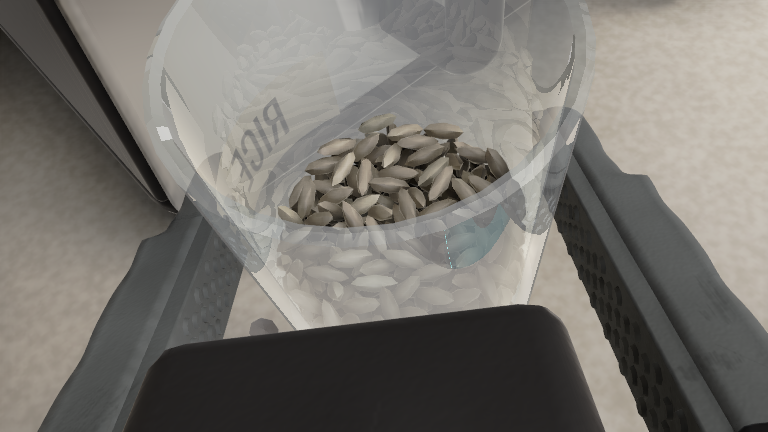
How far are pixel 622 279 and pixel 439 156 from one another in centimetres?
7.5

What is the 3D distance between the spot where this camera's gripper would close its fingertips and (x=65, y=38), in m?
0.126

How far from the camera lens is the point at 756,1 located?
36.6 centimetres

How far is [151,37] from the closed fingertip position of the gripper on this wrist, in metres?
0.104

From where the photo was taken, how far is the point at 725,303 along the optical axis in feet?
0.309

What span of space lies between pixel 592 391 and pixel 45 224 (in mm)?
252

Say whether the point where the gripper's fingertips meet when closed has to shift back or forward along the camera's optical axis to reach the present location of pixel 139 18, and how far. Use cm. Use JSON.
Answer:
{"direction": "forward", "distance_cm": 4.7}

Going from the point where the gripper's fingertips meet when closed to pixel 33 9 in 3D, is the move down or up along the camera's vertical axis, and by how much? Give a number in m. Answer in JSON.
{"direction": "up", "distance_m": 0.055}

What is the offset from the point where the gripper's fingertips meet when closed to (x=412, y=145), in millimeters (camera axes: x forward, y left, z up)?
(1, -5, 4)

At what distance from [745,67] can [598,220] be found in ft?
0.897

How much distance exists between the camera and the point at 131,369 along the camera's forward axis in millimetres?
100

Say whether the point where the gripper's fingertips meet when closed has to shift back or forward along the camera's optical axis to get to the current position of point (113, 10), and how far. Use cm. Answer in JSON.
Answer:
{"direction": "forward", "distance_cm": 4.0}

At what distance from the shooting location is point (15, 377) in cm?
27.8

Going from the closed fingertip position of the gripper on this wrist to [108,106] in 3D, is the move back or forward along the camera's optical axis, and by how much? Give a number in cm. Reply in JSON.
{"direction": "forward", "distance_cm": 8.0}

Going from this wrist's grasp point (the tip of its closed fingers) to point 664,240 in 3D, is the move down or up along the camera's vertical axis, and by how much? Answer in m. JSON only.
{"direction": "down", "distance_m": 0.017}

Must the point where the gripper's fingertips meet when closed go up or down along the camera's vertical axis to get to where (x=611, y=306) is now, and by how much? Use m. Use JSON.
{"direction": "down", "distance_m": 0.028}

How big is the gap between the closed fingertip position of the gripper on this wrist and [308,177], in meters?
0.022

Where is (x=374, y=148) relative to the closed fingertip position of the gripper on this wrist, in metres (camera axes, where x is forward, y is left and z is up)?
(0.010, 0.004, 0.004)

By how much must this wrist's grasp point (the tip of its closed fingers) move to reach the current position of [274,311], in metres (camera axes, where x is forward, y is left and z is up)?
(0.116, 0.047, -0.053)

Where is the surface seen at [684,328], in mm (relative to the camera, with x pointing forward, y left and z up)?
(91, -40, -15)
